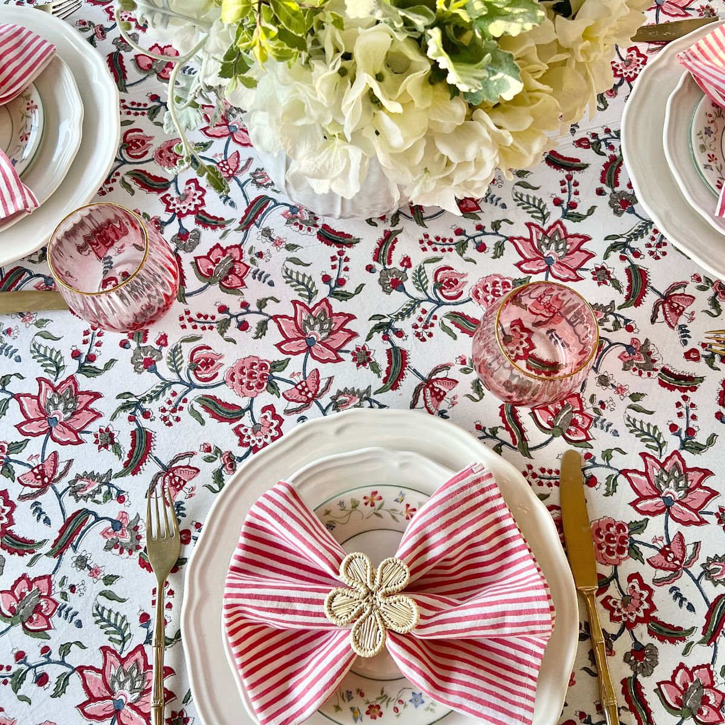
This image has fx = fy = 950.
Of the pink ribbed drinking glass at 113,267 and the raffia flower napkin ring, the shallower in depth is the raffia flower napkin ring.
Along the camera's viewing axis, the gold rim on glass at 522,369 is 63.9 cm out.
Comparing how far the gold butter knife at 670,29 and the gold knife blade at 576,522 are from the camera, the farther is the gold butter knife.
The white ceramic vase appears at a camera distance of 69.9 cm.
